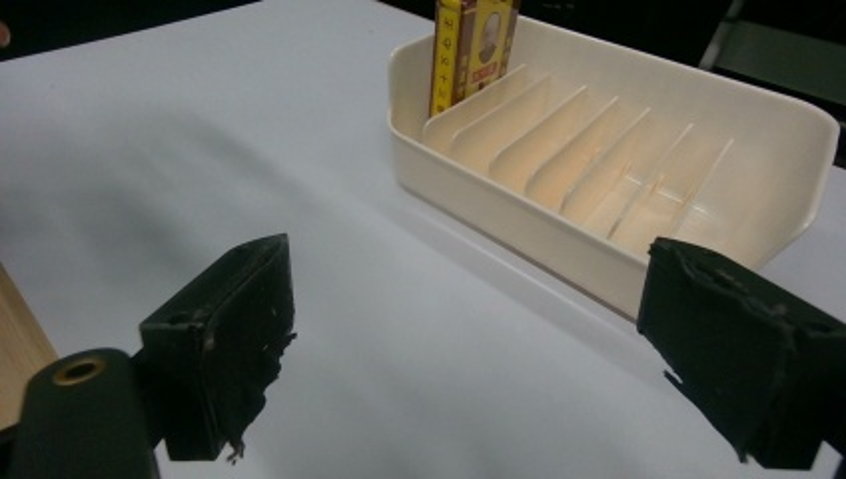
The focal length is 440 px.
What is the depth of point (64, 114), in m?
0.375
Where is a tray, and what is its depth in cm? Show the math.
Pixel: (519, 228)
Edge pixels: (389, 112), (798, 235)
Apparent size = √((798 − 389)² + (235 − 112)²) = 427 px
Physical size ≈ 23.0 cm
Distance from the camera = focal length × physical size / apparent size = 440 × 23.0 / 427 = 23.7 cm
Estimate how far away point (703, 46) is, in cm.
152.7
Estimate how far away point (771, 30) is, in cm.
140.7
